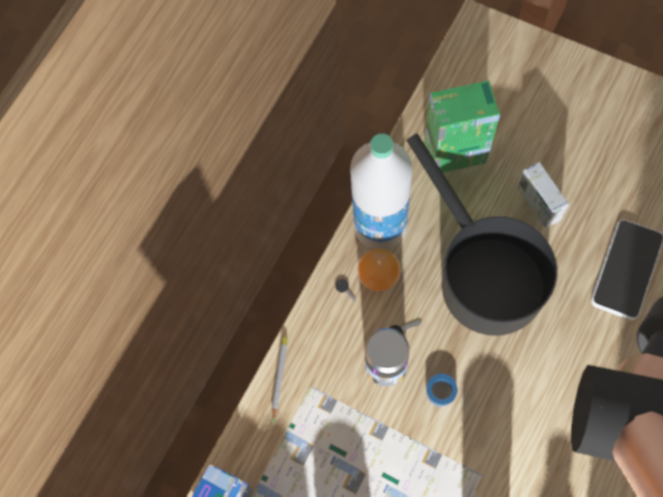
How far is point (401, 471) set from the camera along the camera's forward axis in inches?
53.51

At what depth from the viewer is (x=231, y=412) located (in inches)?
89.40

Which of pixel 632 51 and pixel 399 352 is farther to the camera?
pixel 632 51

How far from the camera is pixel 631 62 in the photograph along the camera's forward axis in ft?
8.359

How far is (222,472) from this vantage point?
1192 millimetres

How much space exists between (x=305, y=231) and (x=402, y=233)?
3.250 ft

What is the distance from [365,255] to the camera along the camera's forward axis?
1.425 meters

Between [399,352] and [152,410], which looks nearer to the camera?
[399,352]

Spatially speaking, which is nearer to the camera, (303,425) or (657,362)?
(657,362)

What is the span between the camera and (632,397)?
917mm

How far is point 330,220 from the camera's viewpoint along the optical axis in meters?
2.433

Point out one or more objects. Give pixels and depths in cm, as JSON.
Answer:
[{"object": "box", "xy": [542, 195], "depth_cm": 142.1}, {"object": "pot", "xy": [491, 264], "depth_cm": 145.7}, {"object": "pen", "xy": [279, 376], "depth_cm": 140.6}]

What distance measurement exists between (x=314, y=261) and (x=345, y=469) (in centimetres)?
107.8

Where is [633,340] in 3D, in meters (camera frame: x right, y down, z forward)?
(0.472, 0.144, 1.410)

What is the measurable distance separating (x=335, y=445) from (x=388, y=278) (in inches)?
10.80

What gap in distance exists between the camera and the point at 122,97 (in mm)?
1220

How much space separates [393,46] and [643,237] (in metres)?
1.323

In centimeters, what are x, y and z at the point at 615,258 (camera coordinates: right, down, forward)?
(45.7, 1.6, 144.7)
